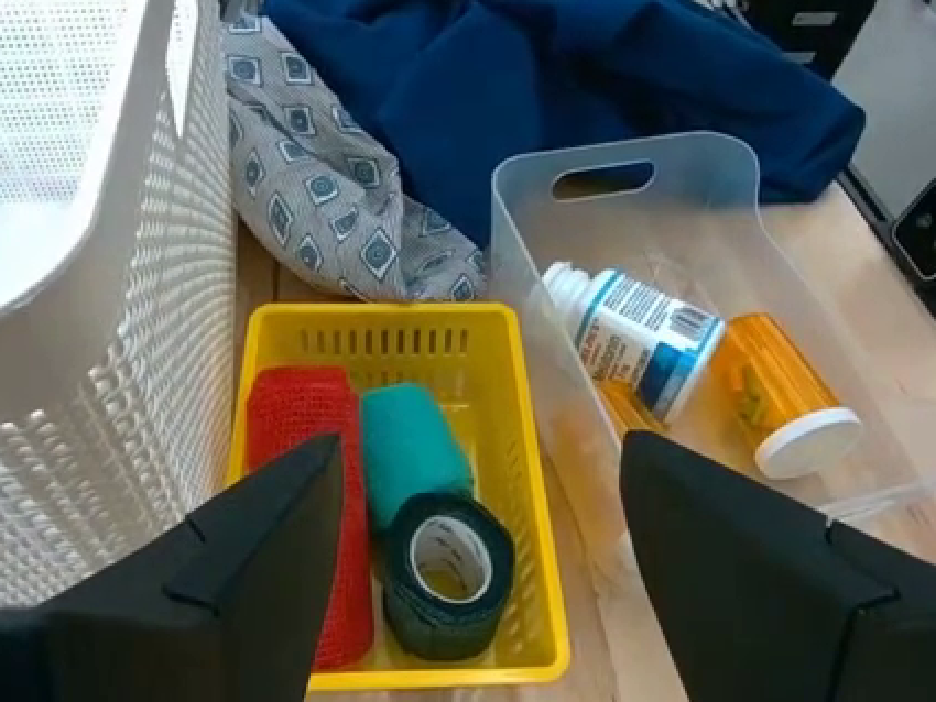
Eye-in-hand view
Query: Side of the red cylinder near column 302, row 408 with respect to the end effector: left or right?
Result: Left
Query: Determine if the end effector, advanced 0.06 meters along its pointing direction, would still be short of the red cylinder near column 302, row 408.
Result: Yes
